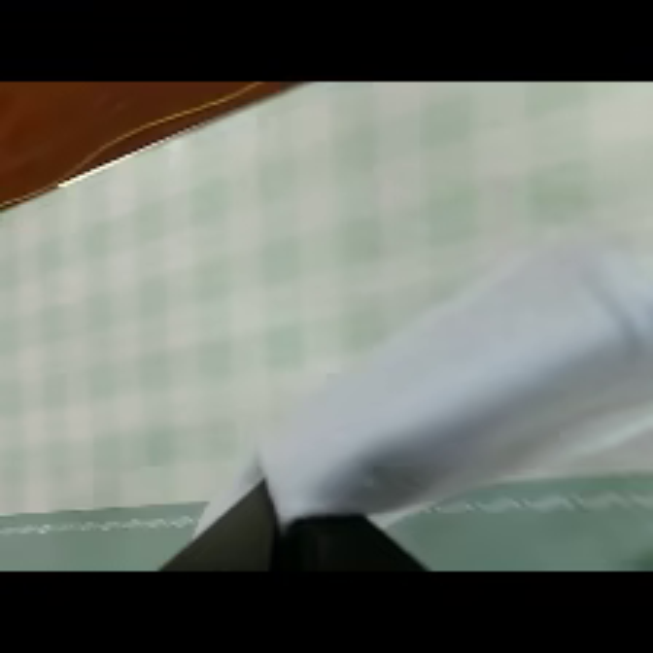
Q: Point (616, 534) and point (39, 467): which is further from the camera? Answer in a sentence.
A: When point (616, 534) and point (39, 467) are compared by camera distance, the farther is point (39, 467).
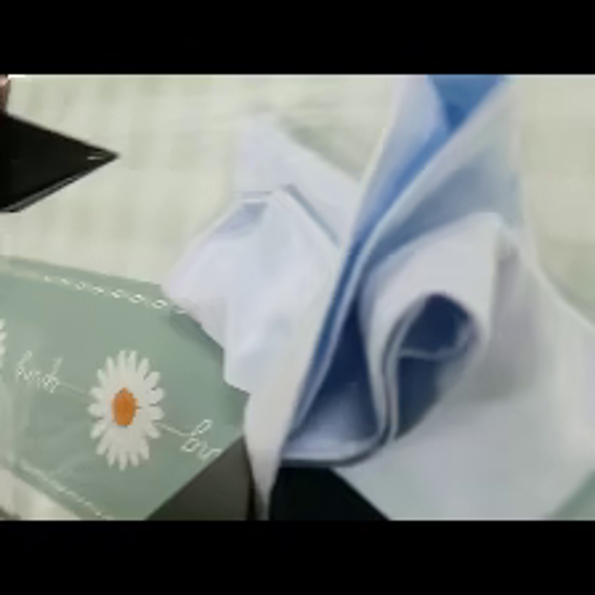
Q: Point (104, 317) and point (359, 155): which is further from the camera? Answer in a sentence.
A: When point (104, 317) and point (359, 155) are compared by camera distance, the farther is point (104, 317).
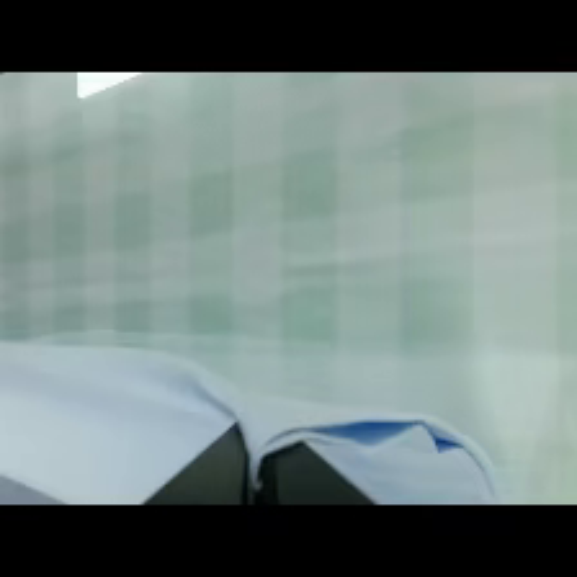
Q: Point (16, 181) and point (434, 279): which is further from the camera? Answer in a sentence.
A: When point (16, 181) and point (434, 279) are compared by camera distance, the farther is point (16, 181).
